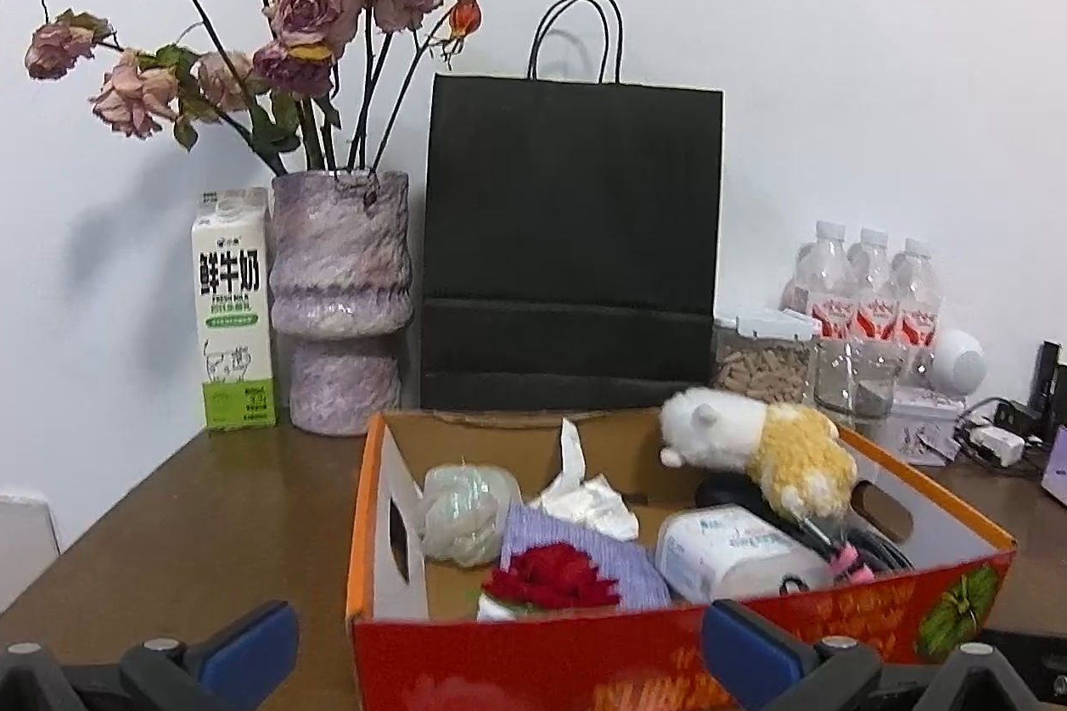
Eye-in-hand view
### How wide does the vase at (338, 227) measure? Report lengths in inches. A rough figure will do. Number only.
5

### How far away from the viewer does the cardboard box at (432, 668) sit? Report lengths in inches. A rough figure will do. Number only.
9

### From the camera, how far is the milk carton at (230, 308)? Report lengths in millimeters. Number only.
555

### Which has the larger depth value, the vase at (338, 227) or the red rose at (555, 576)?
vase

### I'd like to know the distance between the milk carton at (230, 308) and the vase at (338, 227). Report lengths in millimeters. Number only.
141

